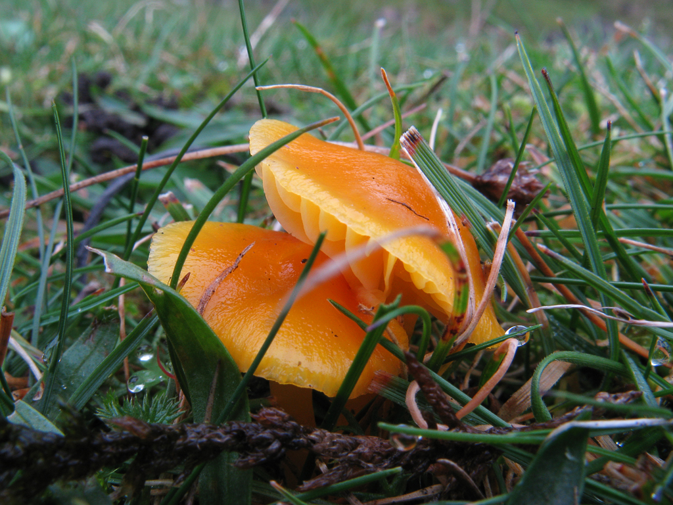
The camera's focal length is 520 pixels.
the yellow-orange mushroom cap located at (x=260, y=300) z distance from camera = 6 cm
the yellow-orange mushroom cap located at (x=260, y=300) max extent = 3 cm
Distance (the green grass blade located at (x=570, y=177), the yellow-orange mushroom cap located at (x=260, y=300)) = 4 cm
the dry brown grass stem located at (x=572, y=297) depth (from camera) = 8 cm
